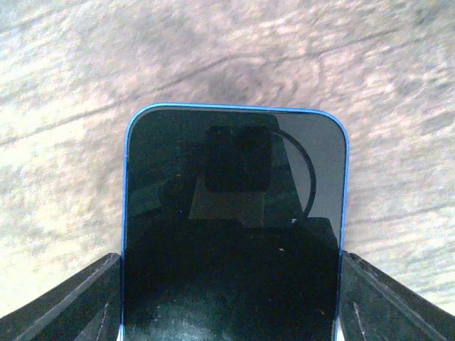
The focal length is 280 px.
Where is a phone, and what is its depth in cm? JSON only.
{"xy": [236, 188], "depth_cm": 8.7}
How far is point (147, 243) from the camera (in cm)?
8.7
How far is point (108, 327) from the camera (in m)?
0.082
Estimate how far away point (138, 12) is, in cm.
9.8
